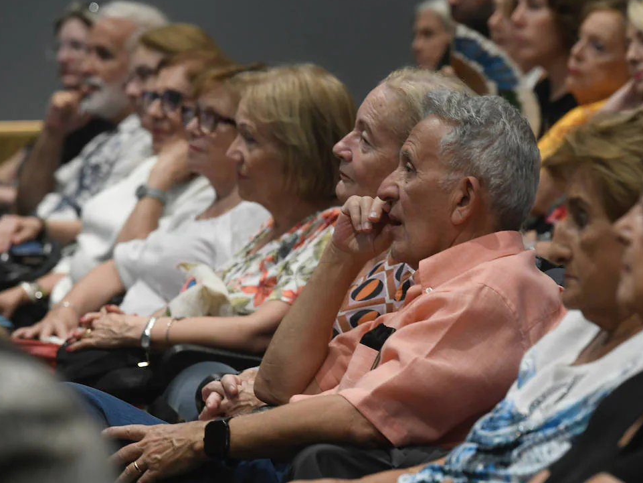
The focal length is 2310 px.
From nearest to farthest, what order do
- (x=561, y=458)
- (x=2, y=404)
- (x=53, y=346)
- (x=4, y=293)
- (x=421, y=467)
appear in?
(x=2, y=404)
(x=561, y=458)
(x=421, y=467)
(x=53, y=346)
(x=4, y=293)

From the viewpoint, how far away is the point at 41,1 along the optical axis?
51.7 ft

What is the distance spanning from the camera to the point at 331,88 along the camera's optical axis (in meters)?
6.73

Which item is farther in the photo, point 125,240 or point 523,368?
point 125,240

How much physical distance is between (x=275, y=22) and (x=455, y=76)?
844 cm

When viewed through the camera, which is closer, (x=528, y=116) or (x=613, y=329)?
(x=613, y=329)

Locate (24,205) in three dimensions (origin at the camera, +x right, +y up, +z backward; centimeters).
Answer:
(-149, 18, -1159)

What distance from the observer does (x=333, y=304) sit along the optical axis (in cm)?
527

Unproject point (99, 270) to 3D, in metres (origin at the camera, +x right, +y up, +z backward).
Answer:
(-0.82, -0.11, -8.53)

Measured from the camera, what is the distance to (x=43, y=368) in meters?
2.03

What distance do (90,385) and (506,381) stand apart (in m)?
2.55

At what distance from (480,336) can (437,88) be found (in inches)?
49.4

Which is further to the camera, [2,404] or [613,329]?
[613,329]

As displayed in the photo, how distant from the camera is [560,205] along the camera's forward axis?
7.91 m

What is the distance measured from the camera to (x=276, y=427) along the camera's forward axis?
462 centimetres

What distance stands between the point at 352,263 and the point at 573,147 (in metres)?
1.45

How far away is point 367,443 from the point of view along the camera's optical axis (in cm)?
448

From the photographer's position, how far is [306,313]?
5254mm

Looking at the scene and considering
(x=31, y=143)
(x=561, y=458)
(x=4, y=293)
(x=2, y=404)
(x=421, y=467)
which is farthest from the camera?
(x=31, y=143)

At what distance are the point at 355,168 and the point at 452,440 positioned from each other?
54.1 inches

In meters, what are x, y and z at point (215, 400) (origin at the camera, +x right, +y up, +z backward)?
(-0.25, -0.38, -5.47)

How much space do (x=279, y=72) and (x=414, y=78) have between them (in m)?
1.20

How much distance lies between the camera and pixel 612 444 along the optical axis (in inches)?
134
